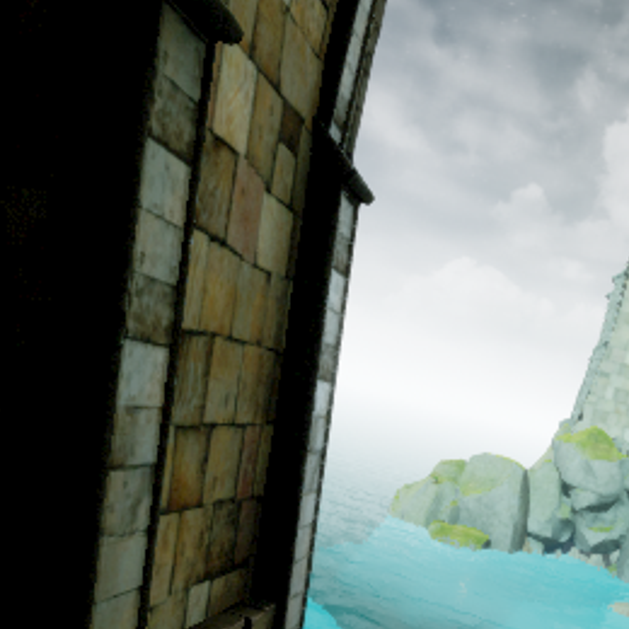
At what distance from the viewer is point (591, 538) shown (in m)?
46.1

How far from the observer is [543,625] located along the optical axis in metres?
32.8

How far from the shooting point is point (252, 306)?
7625 mm

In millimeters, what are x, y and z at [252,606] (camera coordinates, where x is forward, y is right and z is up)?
(7857, -630, -3055)

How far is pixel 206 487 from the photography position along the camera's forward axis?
7.02 meters

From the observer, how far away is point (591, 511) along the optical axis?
46.6m

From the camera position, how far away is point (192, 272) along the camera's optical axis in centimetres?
649

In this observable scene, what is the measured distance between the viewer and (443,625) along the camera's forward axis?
3798 cm

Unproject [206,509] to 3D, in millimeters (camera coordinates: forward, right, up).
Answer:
(7059, -938, -1801)

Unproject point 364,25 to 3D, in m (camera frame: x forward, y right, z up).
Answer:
(9.24, 0.65, 3.02)

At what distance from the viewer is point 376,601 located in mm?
43773

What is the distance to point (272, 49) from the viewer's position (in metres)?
7.54
